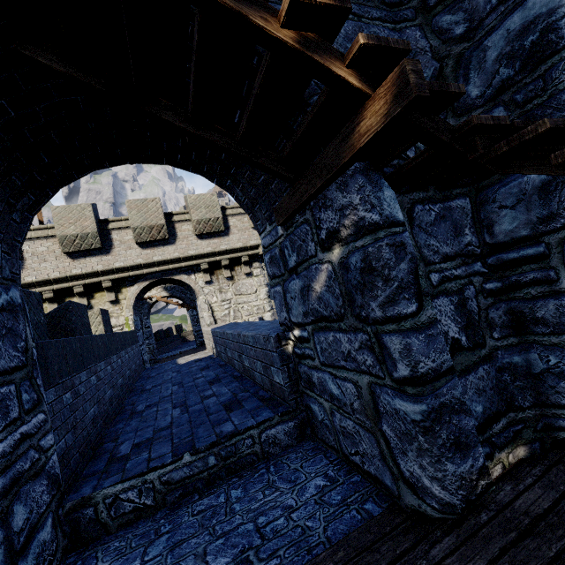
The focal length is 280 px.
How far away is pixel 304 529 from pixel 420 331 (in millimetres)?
1975

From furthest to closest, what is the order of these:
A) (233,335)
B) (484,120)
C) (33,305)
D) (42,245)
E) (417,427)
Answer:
(42,245)
(233,335)
(33,305)
(417,427)
(484,120)

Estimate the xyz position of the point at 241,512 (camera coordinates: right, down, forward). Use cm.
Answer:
(-41, 227, 279)

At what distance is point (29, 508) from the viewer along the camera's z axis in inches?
92.0

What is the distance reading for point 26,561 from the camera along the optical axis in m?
2.16

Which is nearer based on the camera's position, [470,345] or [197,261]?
[470,345]

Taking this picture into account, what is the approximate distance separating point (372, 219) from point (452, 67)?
6.49ft

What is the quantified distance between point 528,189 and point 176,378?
8.49m

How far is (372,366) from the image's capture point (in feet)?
7.60

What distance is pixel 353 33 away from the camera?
8.44 ft

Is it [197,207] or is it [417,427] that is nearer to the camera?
[417,427]

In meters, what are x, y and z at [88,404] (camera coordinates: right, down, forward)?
(-3.00, 1.89, 4.37)

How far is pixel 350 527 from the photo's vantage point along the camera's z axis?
233 cm

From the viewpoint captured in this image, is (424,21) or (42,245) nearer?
(424,21)

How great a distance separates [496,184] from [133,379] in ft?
32.4

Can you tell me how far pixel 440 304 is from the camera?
249 cm

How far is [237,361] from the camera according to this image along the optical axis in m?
6.64

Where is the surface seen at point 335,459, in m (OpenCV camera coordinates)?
(0.62, 2.04, 3.26)

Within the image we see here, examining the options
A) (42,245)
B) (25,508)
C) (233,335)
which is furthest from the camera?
(42,245)

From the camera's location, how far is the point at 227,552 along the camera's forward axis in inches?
93.7

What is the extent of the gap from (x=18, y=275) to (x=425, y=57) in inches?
187

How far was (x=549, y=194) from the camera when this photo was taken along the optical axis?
2.32m

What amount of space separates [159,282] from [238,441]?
38.3 ft
